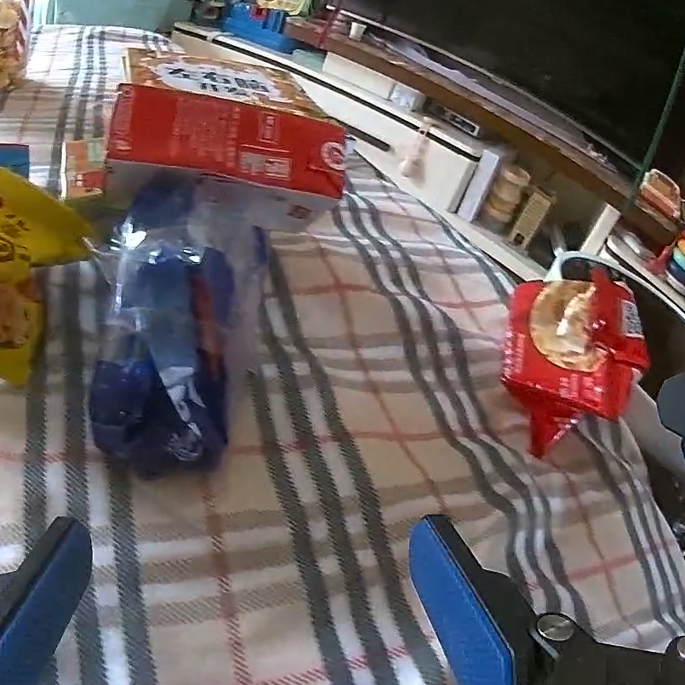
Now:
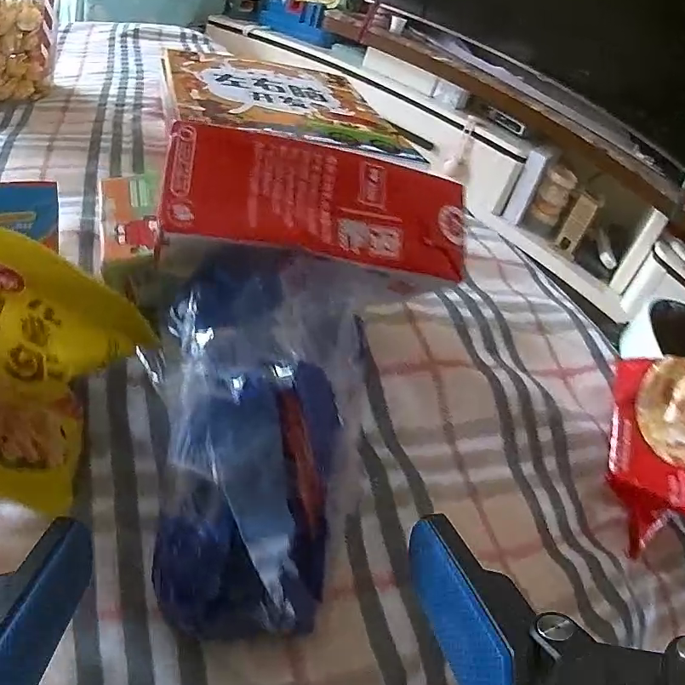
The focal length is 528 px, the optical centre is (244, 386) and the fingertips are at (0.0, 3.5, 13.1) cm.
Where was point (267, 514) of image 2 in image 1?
[178, 353]
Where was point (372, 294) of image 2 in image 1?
[272, 216]
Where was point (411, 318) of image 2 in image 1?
[322, 254]
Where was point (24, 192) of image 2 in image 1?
[3, 151]
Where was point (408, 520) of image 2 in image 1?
[310, 398]
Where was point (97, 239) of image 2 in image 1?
[60, 189]
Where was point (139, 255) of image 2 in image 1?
[93, 194]
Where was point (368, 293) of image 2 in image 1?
[267, 214]
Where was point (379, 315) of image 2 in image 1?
[294, 251]
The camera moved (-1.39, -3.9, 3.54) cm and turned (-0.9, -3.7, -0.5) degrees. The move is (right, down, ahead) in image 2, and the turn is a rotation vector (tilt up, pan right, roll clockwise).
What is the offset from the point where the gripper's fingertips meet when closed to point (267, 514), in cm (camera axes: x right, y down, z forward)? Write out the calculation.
Match in image 1: (178, 353)
Lens distortion: small
Corrected for the turn = (178, 353) rotated by (0.9, 3.7, 0.5) degrees = (213, 344)
Shift in y = 344 - 514 = -170 px
Pixels from centre = 344 - 386 = -42 px
Depth = (focal length × move down - pixels from centre × move ahead) / shift = (528 × (-3.9) - (-42) × 3.54) / (-170) = (-2059.2 - (-148.68)) / (-170) = -1910.52 / (-170) = 11.2 cm
Right of the camera = (x - centre x) × depth / focal length = (267 - 244) × 11.2 / 528 = 0.5 cm
Down from the camera = (y - centre y) × depth / focal length = (514 - 386) × 11.2 / 528 = 2.7 cm
From the fingertips = (right, down, depth) - fingertips = (0.5, 2.7, 11.2) - (0.0, 3.5, 13.1) = (0.5, -0.8, -1.9) cm
Between the fingers? maybe
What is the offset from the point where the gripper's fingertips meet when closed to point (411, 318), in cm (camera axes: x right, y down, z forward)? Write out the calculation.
Match in image 1: (322, 254)
Lens distortion: small
Corrected for the turn = (322, 254) rotated by (0.9, 3.7, 0.5) degrees = (359, 244)
Shift in y = 244 - 318 = -74 px
Pixels from centre = 244 - 386 = -142 px
Depth = (focal length × move down - pixels from centre × move ahead) / shift = (528 × (-3.9) - (-142) × 3.54) / (-74) = (-2059.2 - (-502.68)) / (-74) = -1556.52 / (-74) = 21.0 cm
Right of the camera ≈ 6.9 cm
Down from the camera ≈ -2.8 cm
From the fingertips = (right, down, depth) - fingertips = (6.9, -2.8, 21.0) - (0.0, 3.5, 13.1) = (6.9, -6.3, 7.9) cm
Between the fingers? no
